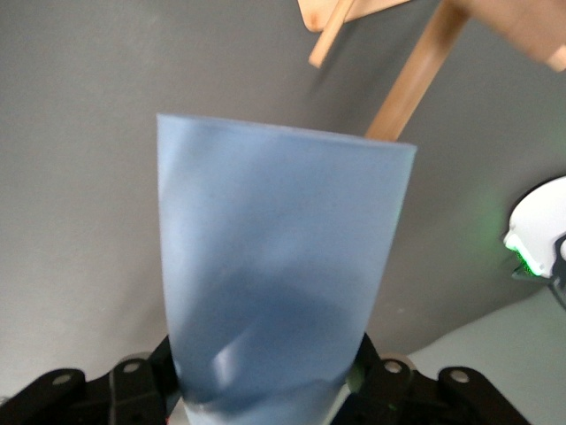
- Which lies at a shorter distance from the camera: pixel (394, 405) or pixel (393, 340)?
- Measured from the camera, the closer of pixel (394, 405) and pixel (393, 340) is pixel (394, 405).
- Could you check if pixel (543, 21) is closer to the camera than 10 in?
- yes
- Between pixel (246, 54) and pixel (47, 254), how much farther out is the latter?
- Pixel (47, 254) is farther from the camera than pixel (246, 54) by 11.5 in.
